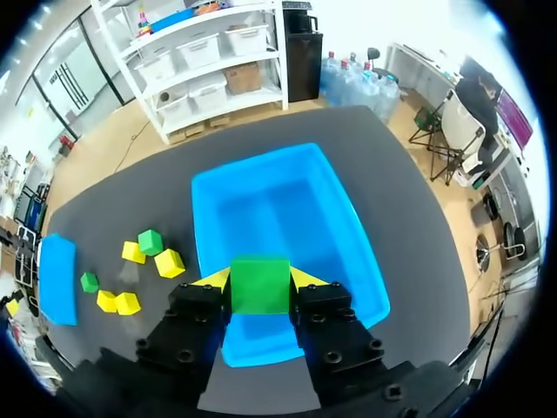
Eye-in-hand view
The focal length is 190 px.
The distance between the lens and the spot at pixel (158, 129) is 124.8 centimetres.
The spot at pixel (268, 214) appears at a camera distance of 26.0 centimetres.
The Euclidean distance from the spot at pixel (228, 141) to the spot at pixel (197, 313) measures 32.7 centimetres.
